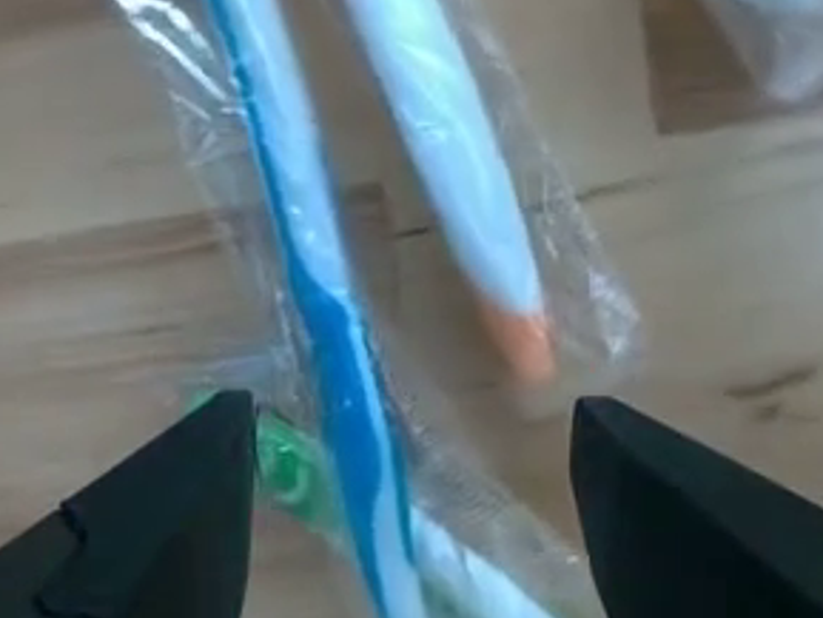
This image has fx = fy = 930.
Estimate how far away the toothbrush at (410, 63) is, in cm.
13.1
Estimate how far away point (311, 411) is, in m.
0.136
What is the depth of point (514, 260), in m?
0.129
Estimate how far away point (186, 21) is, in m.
0.140
